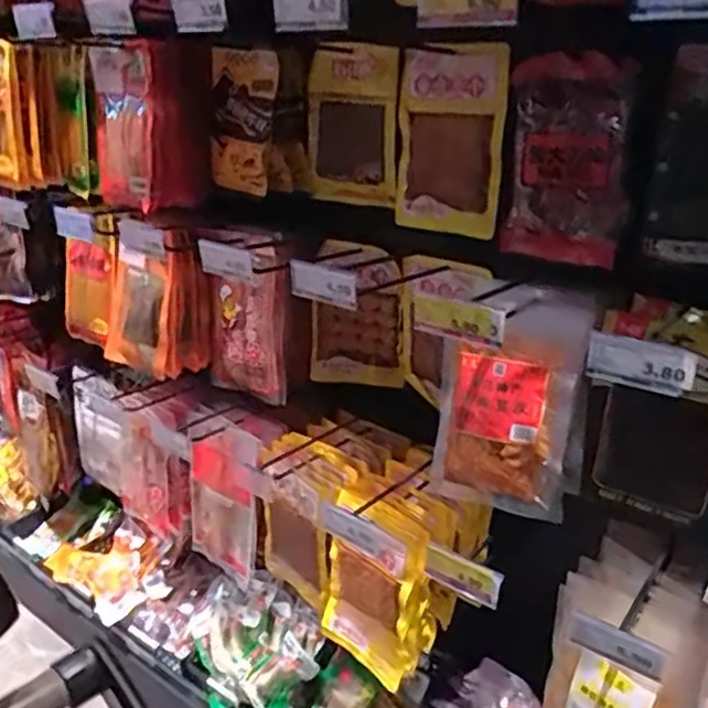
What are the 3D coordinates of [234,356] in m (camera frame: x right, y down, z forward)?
(-0.209, 0.005, 1.196)

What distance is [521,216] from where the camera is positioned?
91.3 centimetres

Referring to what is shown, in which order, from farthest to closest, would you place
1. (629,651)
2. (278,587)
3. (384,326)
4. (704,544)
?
(278,587)
(384,326)
(704,544)
(629,651)

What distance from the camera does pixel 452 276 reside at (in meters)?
0.996

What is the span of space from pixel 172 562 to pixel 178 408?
1.275ft

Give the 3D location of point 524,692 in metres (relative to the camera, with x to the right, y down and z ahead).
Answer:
(0.283, 0.561, 1.136)

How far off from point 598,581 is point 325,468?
1.438ft

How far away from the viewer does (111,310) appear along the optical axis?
1.288m

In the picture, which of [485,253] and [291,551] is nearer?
[485,253]

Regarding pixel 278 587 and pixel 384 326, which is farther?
pixel 278 587

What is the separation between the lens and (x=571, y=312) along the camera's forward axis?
82.6 cm

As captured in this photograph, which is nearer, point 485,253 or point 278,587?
point 485,253

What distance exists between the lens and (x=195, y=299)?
1.223 m

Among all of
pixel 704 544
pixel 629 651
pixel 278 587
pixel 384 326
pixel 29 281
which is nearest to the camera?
pixel 629 651

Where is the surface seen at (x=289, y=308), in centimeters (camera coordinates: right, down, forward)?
(-11.2, -7.9, 118.4)

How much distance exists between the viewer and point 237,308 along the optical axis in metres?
1.179

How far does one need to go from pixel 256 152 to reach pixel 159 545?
0.879 m

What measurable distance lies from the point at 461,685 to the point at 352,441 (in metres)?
0.457

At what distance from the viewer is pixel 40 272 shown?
4.895 ft

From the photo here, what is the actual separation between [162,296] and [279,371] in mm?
251

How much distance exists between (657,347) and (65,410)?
128.3cm

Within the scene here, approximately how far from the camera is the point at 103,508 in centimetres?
169.6

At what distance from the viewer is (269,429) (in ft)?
3.917
